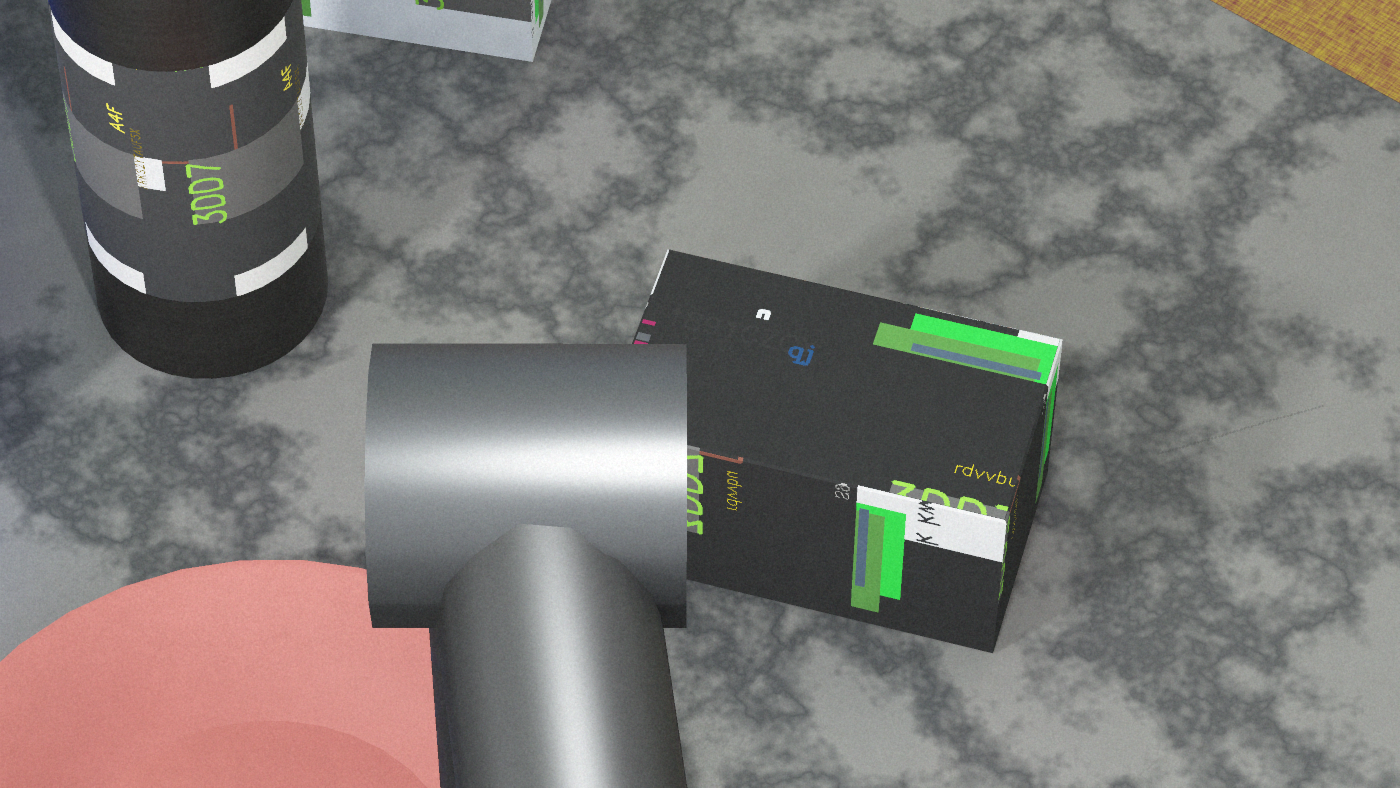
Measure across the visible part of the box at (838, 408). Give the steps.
True size ~ 9.9 cm
Endpoints: (794, 604), (865, 295)
Size in pixels = sqrt((865 - 794)**2 + (604 - 295)**2) = 317 px
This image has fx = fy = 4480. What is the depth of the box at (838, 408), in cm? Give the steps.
Depth = focal length * true size / size in pixels = 4480 * 9.9 / 317 = 139.9 cm
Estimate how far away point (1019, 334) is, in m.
1.375
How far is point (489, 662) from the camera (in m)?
0.882
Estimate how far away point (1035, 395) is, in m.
1.360
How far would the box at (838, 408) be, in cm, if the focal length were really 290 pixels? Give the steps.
Depth = focal length * true size / size in pixels = 290 * 9.9 / 317 = 9.1 cm
